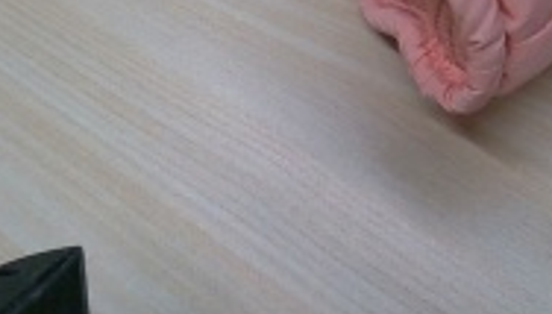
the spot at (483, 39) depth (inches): 4.4
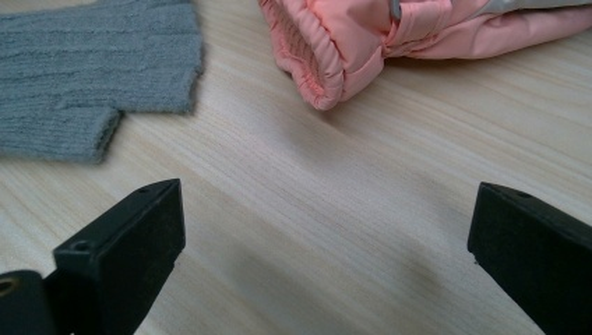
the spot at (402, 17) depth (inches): 4.4
